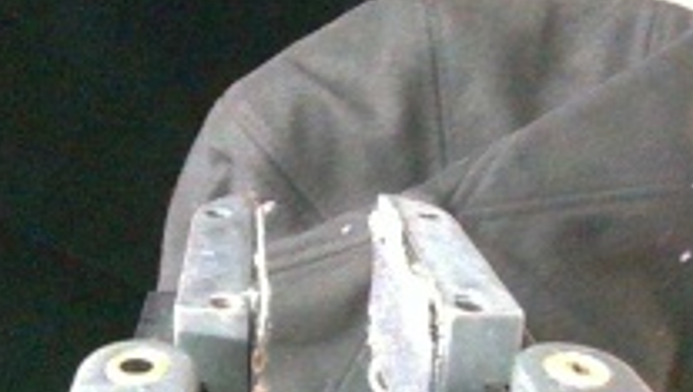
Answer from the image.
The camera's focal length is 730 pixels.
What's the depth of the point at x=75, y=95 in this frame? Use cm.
115.0 centimetres
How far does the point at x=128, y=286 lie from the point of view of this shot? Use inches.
50.0 inches
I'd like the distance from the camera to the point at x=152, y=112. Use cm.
121.9 centimetres
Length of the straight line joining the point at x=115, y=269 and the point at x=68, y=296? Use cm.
9.3 centimetres
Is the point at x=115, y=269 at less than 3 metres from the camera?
yes
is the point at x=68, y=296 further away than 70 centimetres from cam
yes
